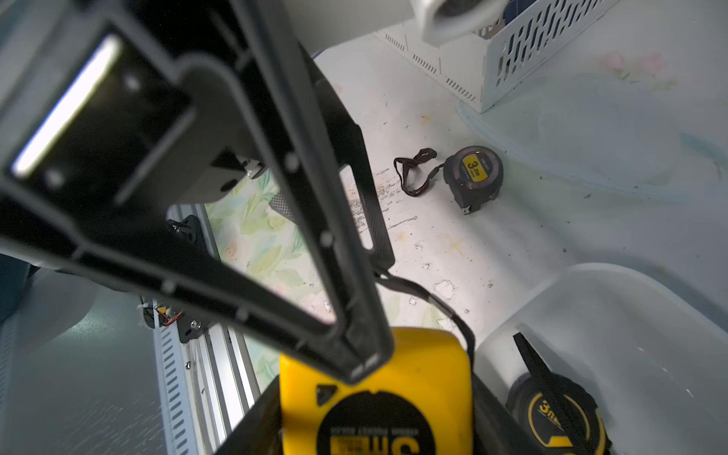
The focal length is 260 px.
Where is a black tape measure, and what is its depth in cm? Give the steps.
Pixel: (474, 168)
Edges: (460, 150), (490, 200)
Apparent span = √((490 - 460)² + (200 - 150)²) = 58 px
Actual span ≈ 6.2 cm
Distance from the camera = focal length × actual span / apparent span = 260 × 6.2 / 58 = 27.8 cm
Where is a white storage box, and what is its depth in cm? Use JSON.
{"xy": [476, 65], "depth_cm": 29.6}
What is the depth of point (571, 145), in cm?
29.1
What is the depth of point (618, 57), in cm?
31.0
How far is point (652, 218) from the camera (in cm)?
24.4
